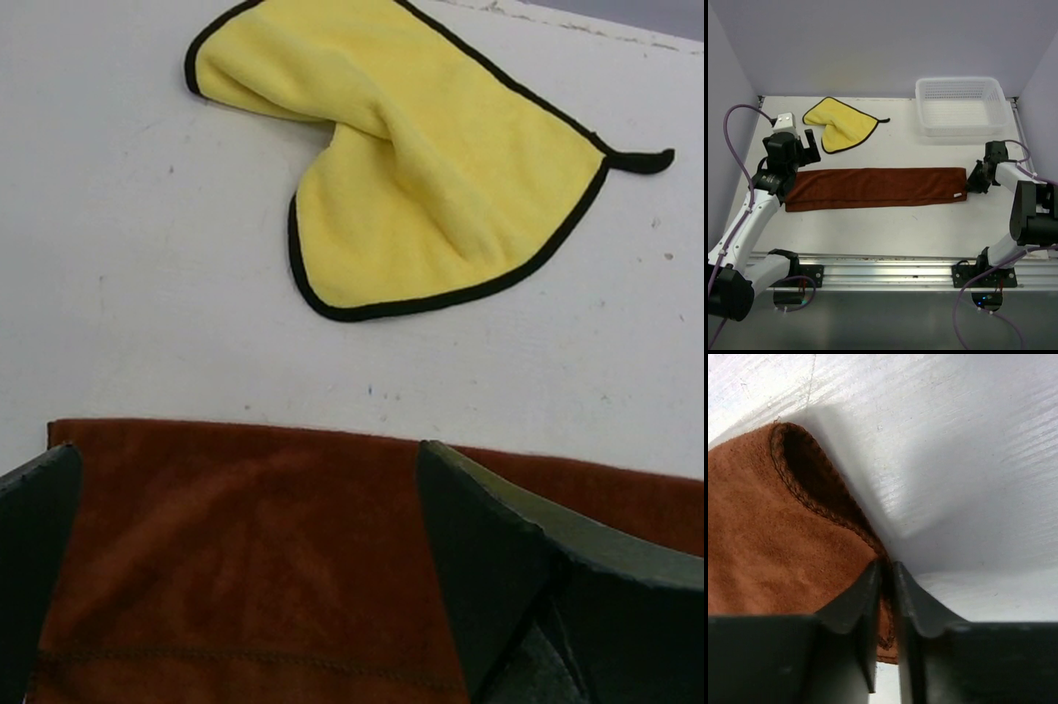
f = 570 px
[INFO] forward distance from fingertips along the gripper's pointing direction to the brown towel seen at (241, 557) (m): 0.05
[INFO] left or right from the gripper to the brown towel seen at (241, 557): left
